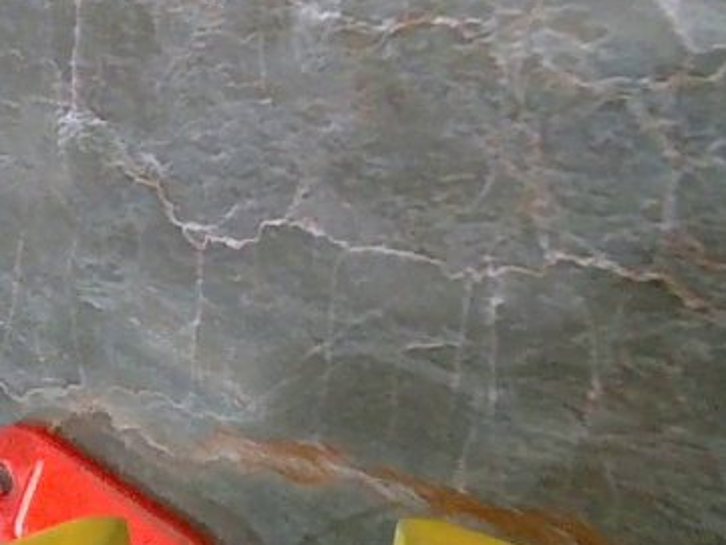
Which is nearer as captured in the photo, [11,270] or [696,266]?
[696,266]

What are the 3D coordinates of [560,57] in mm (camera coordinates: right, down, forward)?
(20, -23, 85)

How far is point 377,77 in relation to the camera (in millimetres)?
92

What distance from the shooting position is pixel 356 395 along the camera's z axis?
0.10 meters

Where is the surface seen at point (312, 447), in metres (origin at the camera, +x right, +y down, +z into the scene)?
(-0.007, 0.022, 0.101)

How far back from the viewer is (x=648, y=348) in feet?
0.28

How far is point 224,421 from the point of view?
4.12 inches

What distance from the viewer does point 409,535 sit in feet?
0.29

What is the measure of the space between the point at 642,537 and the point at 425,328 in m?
0.03

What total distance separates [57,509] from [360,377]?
0.05 m

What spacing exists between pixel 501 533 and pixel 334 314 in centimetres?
3.2

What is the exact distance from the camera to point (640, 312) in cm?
8.6

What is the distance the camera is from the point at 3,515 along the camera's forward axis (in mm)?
117

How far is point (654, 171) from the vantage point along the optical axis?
3.31 inches

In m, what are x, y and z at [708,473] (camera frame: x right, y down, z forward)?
(0.035, 0.021, 0.087)

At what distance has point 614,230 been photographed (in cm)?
8.6

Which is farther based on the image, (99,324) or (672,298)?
(99,324)

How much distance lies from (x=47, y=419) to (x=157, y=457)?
0.02 m

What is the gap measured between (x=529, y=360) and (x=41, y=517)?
7.6 cm

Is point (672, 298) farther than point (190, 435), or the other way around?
point (190, 435)
